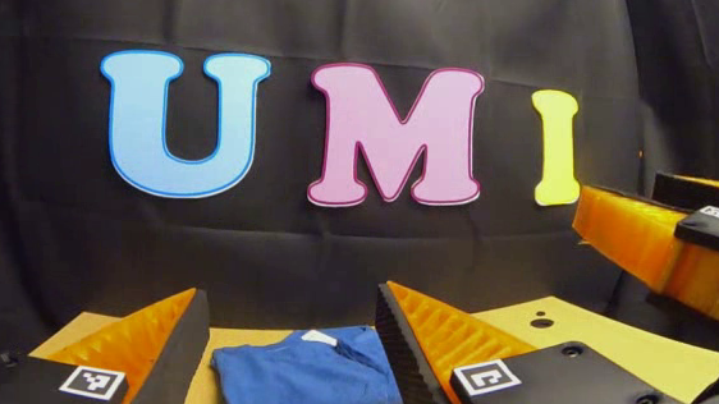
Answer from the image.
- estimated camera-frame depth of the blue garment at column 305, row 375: 572 millimeters
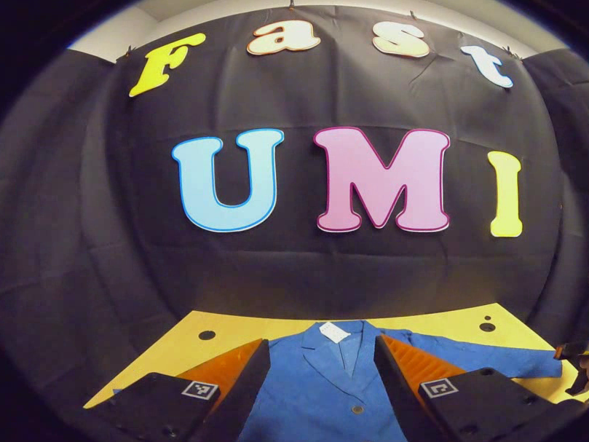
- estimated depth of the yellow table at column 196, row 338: 566 millimeters
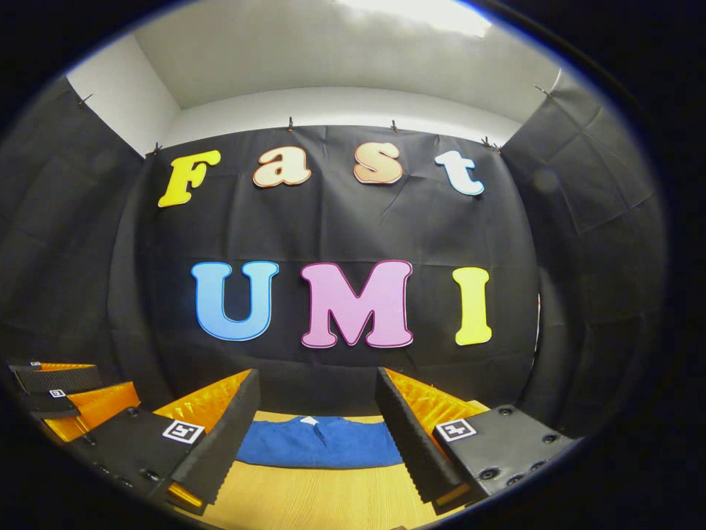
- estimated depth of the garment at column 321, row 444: 470 millimeters
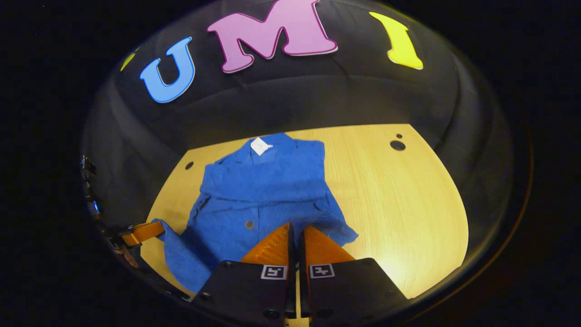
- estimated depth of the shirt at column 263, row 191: 348 millimeters
